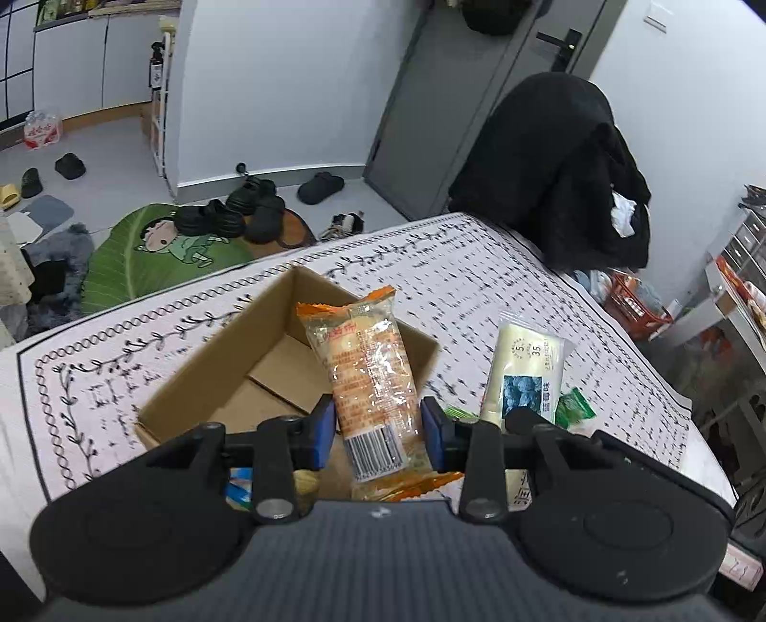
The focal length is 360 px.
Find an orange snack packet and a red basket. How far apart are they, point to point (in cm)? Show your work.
Orange snack packet: at (354, 339), depth: about 13.9 cm
Red basket: at (623, 305), depth: about 60.5 cm
Gap across the image: about 51.0 cm
Depth gap = 60.5 - 13.9 = 46.6 cm
Total distance = sqrt(gap across the image^2 + depth gap^2) = sqrt(51.0^2 + 46.6^2) = 69.1 cm
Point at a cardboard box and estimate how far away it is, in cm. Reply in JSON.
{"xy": [259, 370], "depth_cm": 33.2}
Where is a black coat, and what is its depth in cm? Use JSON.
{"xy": [544, 167], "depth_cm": 55.2}
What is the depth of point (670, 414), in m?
0.462
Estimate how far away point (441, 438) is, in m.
0.103
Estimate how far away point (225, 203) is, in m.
1.160
